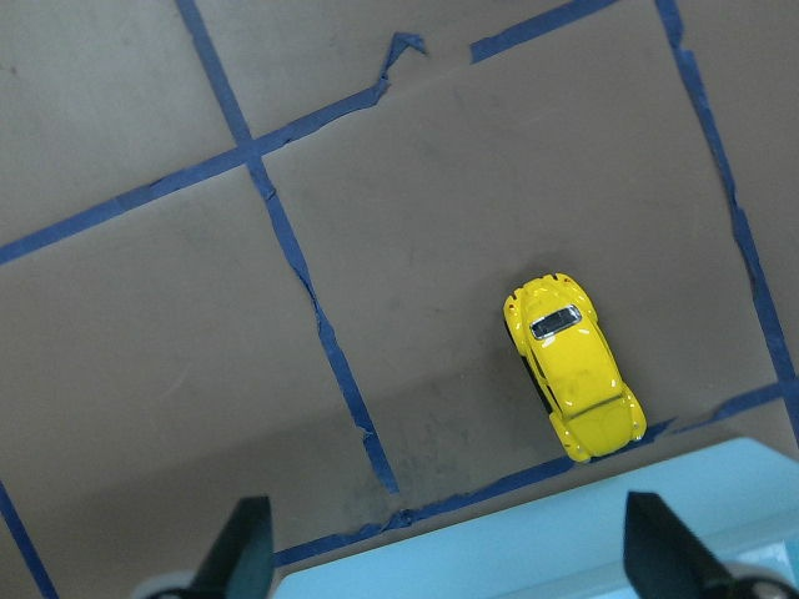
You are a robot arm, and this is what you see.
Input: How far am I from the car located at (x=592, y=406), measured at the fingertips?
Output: 167 millimeters.
